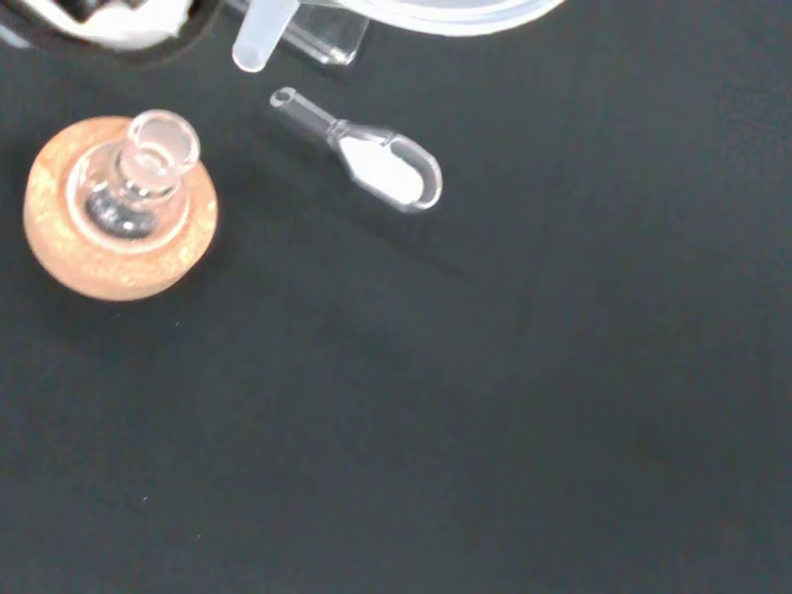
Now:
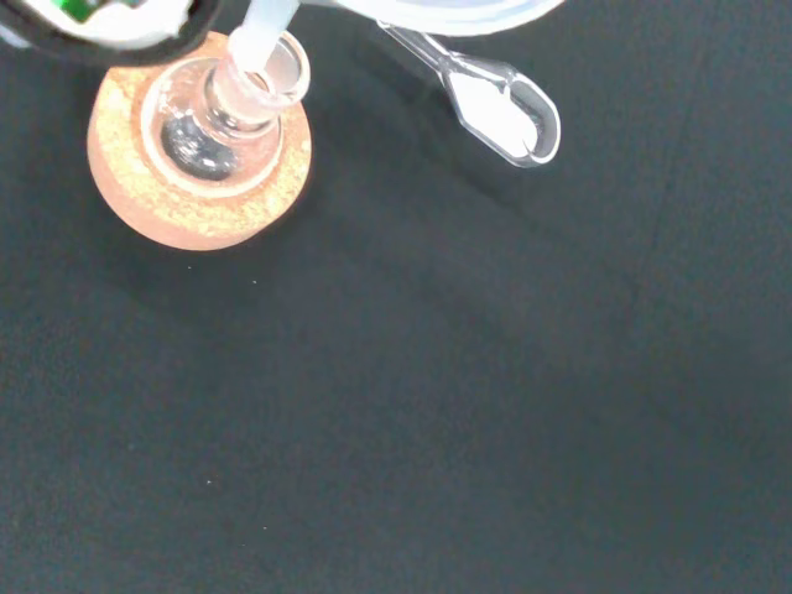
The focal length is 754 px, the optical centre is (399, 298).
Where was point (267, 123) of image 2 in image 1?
[170, 189]
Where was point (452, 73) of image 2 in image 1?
[341, 138]
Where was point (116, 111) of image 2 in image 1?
[45, 189]
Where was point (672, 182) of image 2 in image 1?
[553, 216]
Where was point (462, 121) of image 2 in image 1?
[353, 178]
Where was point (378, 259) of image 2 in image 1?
[287, 298]
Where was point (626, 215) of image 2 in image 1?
[513, 247]
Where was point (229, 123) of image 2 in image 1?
[140, 192]
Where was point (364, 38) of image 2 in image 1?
[262, 114]
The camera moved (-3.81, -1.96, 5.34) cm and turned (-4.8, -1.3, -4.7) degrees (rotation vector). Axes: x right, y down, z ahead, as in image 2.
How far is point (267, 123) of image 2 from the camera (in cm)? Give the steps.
In image 1: (170, 189)
Lens distortion: small
With the camera's turn undone = (170, 189) rotated by (4.8, 1.3, 4.7) degrees = (197, 107)
Parallax in x = 197 - 267 = -70 px
Pixels from centre = 197 - 399 = -202 px
Depth = (focal length * move right - pixels from centre * move ahead) / parallax = (754 * (-3.81) - (-202) * 5.34) / (-70) = (-2872.74 - (-1078.68)) / (-70) = -1794.06 / (-70) = 25.6 cm
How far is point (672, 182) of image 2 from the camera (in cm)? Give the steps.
In image 1: (553, 216)
Lens distortion: small
With the camera's turn undone = (553, 216) rotated by (4.8, 1.3, 4.7) degrees = (582, 165)
Parallax in x = 582 - 672 = -90 px
Pixels from centre = 582 - 399 = 183 px
Depth = (focal length * move right - pixels from centre * move ahead) / parallax = (754 * (-3.81) - 183 * 5.34) / (-90) = (-2872.74 - 977.22) / (-90) = -3849.96 / (-90) = 42.8 cm
